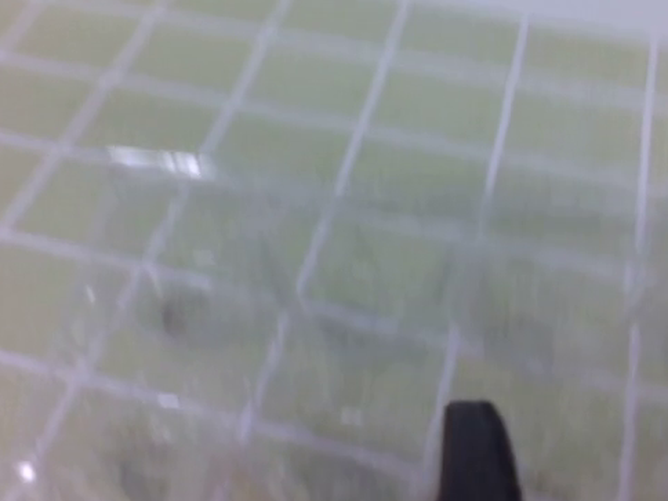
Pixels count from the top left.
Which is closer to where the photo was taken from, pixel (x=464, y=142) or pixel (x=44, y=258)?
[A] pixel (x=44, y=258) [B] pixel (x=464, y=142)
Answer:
A
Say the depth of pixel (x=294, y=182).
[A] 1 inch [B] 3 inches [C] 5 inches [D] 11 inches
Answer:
D
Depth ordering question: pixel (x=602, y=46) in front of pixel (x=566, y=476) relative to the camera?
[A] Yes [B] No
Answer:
B
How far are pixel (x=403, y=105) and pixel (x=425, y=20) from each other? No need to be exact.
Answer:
2 inches
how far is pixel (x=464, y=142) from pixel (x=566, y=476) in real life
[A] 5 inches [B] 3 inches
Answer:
A
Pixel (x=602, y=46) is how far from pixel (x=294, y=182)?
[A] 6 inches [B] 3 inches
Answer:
A
